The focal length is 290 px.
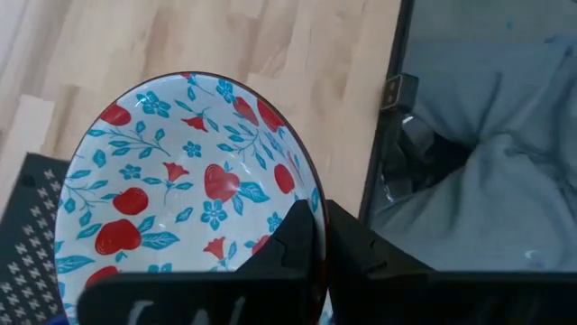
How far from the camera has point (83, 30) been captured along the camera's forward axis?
383 millimetres

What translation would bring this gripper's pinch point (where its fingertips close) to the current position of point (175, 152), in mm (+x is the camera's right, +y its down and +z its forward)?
(-66, -25, 31)

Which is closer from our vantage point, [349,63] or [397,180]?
[349,63]

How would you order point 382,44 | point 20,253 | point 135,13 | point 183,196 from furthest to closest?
point 382,44 → point 135,13 → point 20,253 → point 183,196

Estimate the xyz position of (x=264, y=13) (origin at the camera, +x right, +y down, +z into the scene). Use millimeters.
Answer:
(-38, -218, 419)

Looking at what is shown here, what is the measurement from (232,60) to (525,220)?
59.6 cm

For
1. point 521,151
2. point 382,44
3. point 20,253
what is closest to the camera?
point 20,253

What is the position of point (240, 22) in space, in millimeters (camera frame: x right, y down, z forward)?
(-72, -204, 414)

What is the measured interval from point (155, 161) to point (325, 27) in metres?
0.372

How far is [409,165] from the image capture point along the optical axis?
3.946 ft

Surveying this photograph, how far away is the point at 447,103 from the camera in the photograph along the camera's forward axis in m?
0.620

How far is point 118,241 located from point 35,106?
1.151 ft

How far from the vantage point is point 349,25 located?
0.437 m

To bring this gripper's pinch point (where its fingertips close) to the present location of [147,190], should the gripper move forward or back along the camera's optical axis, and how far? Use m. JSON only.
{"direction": "forward", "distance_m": 0.035}

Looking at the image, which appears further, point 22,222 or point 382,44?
point 382,44

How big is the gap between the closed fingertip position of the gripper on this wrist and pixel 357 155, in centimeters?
33.0

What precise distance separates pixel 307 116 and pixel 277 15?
15.4 centimetres

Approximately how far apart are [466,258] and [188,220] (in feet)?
1.962

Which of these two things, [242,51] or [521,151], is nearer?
[242,51]

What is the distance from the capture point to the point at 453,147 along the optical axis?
0.688m

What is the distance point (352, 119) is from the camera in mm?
429

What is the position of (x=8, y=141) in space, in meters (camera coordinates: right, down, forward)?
(-0.353, -0.030, 0.362)

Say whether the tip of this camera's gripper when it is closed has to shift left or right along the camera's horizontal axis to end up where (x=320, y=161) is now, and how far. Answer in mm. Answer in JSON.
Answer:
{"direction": "right", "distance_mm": 32}

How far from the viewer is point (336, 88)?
428 mm

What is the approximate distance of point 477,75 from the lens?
23.65 inches

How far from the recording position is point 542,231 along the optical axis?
539 millimetres

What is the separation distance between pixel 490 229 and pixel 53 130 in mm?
736
